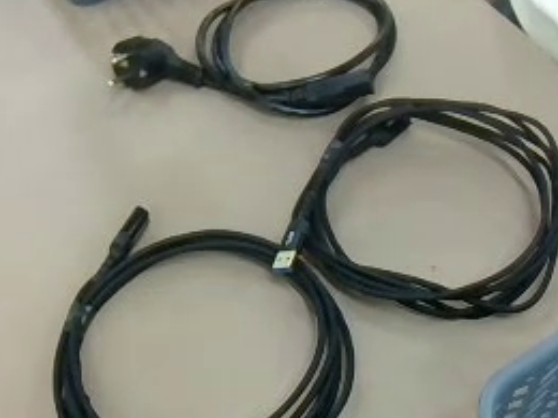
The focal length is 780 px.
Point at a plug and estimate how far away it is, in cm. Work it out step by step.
Pixel: (144, 63)
Opposite edges: (112, 63), (189, 63)
Apparent size = 189 - 112 = 77 px
Actual size ~ 5.6 cm
Distance = focal length * actual size / apparent size = 780 * 5.6 / 77 = 56.7 cm
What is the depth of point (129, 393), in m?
0.435
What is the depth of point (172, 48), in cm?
55.2
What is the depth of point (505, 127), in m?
0.489
